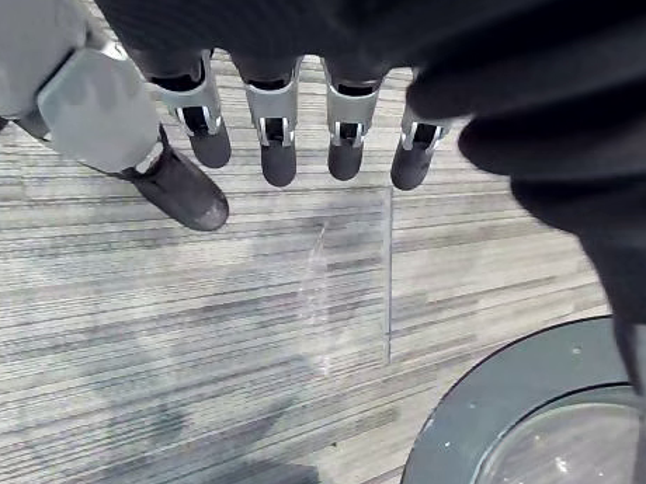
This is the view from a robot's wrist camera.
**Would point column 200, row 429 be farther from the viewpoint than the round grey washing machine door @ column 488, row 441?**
Yes

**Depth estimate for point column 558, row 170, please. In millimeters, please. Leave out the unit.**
62

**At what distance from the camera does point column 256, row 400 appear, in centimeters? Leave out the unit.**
61.4

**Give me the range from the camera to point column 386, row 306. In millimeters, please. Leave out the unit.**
691

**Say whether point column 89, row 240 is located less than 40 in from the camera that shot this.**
Yes

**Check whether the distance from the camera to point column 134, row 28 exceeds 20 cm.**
No

